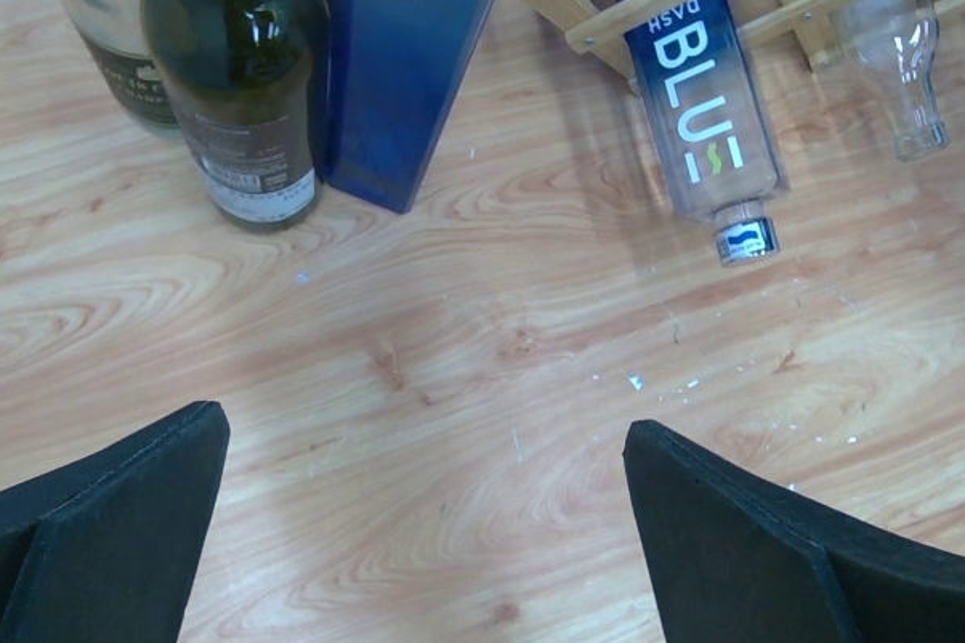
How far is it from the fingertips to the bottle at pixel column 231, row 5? The fingertips are 18.1 cm from the bottle at pixel column 231, row 5.
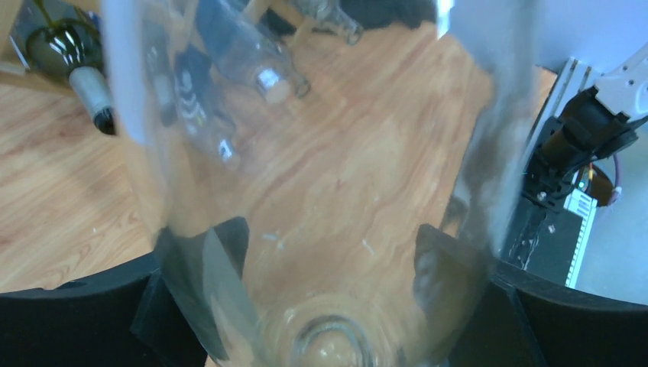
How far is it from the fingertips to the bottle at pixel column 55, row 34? The fingertips are 35.2 cm from the bottle at pixel column 55, row 34.
